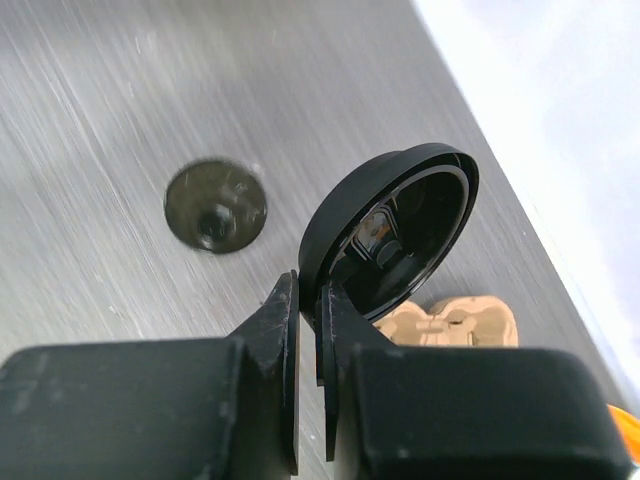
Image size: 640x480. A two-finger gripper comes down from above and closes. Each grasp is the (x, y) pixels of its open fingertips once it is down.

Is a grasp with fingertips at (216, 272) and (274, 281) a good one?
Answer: No

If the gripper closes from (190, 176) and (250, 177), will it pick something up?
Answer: No

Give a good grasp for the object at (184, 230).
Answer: [[240, 259], [251, 170]]

